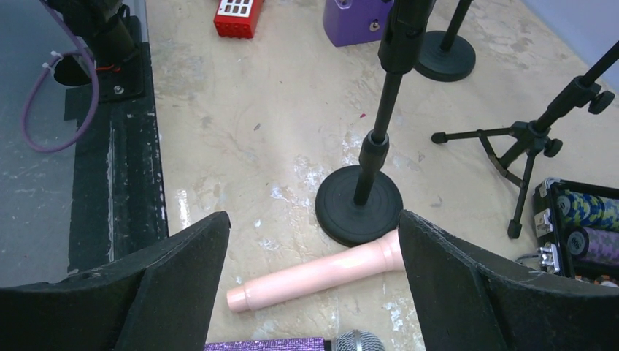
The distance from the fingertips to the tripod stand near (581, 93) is 30.0 centimeters.
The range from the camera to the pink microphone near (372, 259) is 33.8 centimeters.
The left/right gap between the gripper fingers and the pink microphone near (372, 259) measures 6.3 centimeters right.
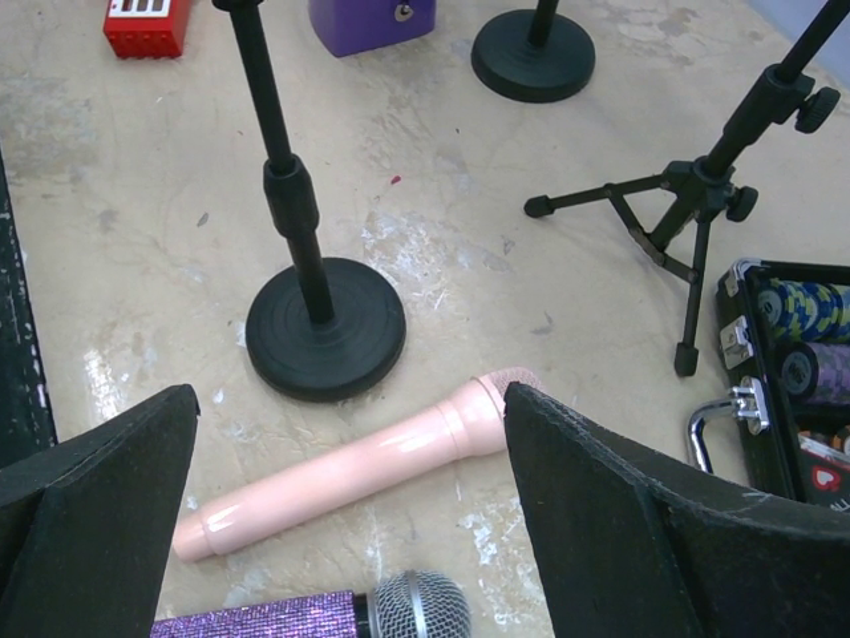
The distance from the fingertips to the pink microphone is 20.0 centimeters.
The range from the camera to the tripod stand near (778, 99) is 28.3 centimeters.
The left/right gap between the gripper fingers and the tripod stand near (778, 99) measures 21.4 centimeters right.
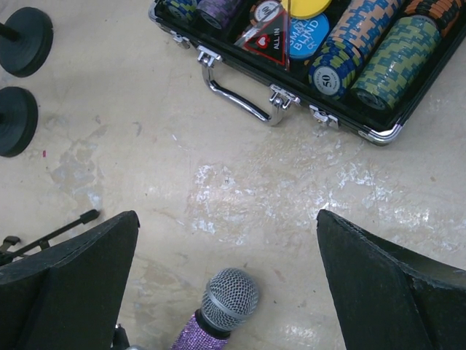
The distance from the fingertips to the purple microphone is 15.1 centimeters.
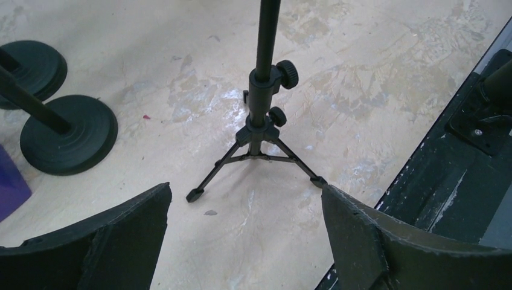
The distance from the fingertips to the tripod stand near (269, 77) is 8.2 centimeters.
